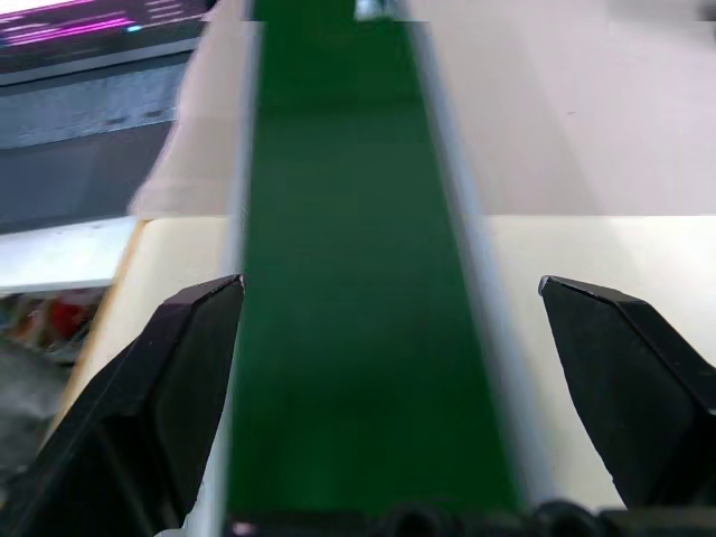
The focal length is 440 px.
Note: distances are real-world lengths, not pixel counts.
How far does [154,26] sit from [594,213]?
17.18 inches

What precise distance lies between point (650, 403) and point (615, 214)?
173 millimetres

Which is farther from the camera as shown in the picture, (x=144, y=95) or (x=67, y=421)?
(x=144, y=95)

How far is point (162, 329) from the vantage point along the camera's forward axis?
0.232 ft

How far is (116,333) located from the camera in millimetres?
196

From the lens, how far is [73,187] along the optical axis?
364mm

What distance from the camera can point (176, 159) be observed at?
9.96 inches

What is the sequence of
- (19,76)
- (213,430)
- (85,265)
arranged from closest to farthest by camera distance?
(213,430)
(85,265)
(19,76)

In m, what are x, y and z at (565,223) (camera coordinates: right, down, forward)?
(0.099, -0.022, 0.212)

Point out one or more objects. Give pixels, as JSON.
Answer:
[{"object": "belt", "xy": [359, 280]}]

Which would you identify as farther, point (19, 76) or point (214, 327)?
point (19, 76)

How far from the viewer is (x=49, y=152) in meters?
0.391

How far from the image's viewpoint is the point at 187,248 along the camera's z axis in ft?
0.716

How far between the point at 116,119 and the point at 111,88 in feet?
0.160

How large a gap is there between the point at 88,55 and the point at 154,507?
51.3 cm

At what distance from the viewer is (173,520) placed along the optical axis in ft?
0.224

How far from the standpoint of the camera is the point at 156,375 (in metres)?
0.063

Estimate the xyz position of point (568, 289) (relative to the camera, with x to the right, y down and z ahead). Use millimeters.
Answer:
(45, 4, 94)
